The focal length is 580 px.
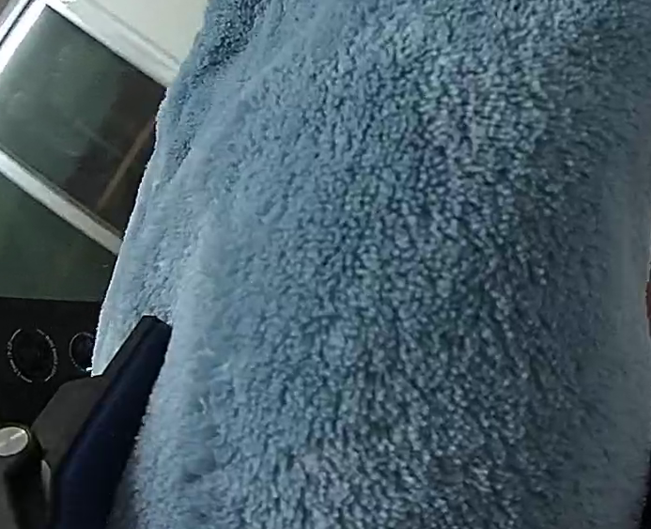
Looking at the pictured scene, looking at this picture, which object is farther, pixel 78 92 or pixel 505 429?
pixel 78 92

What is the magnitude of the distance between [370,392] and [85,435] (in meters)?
0.046

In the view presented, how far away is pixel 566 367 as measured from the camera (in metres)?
0.072

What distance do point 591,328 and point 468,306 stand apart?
1.9 centimetres

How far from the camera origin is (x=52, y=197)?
1788 millimetres

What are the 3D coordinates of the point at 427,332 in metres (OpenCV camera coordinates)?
(0.013, 0.009, 0.072)

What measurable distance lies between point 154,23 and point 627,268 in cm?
178.6

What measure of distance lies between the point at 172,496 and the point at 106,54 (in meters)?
1.893

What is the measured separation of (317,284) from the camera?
79 millimetres

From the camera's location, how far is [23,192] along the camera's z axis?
177.3 cm

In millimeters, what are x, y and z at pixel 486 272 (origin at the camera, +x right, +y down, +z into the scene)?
(21, 1, 73)

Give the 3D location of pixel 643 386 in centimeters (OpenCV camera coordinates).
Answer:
(4.8, 2.0, 7.8)

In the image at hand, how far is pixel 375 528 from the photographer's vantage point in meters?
0.067

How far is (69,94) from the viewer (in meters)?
1.712

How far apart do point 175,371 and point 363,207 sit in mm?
40

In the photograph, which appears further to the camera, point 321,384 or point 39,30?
point 39,30

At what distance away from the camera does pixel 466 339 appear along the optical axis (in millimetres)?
72

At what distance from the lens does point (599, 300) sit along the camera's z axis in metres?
0.075

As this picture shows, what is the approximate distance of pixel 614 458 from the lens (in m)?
0.072

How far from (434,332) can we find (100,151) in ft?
6.229

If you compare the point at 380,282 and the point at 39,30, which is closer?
the point at 380,282
